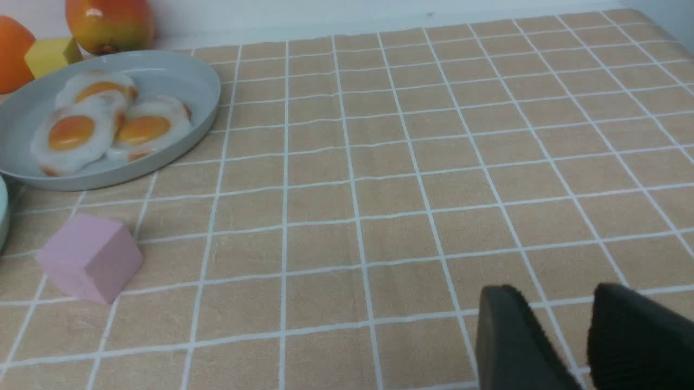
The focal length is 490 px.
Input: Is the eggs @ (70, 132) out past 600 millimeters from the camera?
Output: no
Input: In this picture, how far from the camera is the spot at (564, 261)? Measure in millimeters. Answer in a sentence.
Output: The spot at (564, 261) has a depth from the camera of 288 millimeters.
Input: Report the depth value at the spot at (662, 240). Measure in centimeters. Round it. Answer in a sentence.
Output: From where the picture was taken, the spot at (662, 240) is about 30 centimeters away.
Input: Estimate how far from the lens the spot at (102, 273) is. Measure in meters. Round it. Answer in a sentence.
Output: Looking through the camera, the spot at (102, 273) is about 0.27 meters away.
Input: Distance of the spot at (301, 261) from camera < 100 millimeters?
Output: no
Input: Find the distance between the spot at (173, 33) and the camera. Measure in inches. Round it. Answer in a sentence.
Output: From the lens, the spot at (173, 33) is about 21 inches away.
